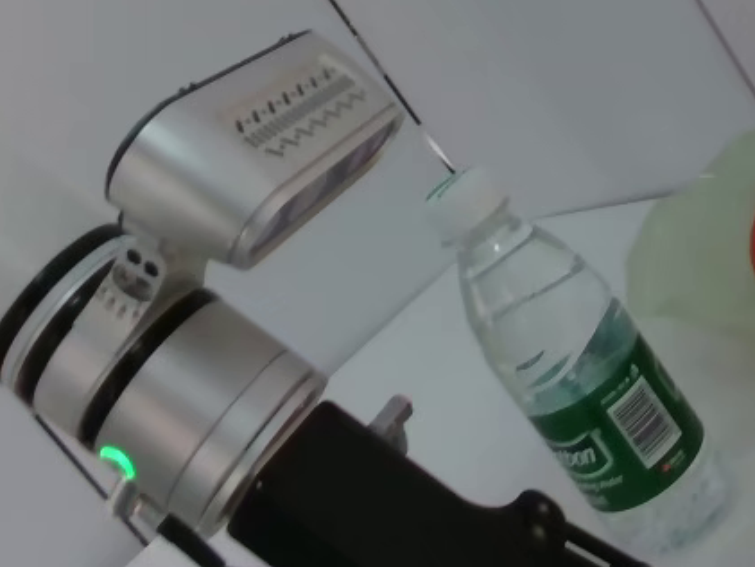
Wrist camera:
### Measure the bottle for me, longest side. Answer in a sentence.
Measured end to end, the bottle is approximately 17.9cm.

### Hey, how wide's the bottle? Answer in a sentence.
The bottle is approximately 5.8cm in width.

